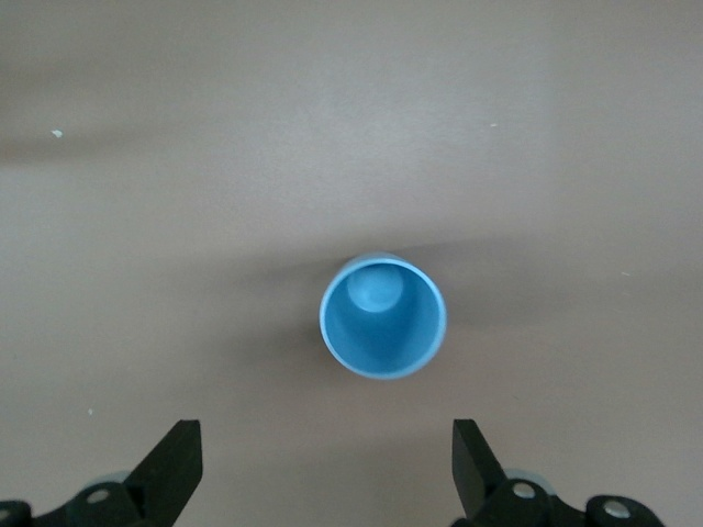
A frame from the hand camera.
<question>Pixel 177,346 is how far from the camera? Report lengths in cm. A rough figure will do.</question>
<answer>Around 38 cm</answer>
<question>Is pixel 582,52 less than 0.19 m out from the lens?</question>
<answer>No</answer>
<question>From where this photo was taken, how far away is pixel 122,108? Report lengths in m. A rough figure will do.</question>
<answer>Around 0.34 m</answer>
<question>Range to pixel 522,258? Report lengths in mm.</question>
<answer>Around 369 mm</answer>
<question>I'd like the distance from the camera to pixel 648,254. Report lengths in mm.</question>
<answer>Around 369 mm</answer>
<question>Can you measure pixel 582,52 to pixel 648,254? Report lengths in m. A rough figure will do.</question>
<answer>Around 0.18 m</answer>
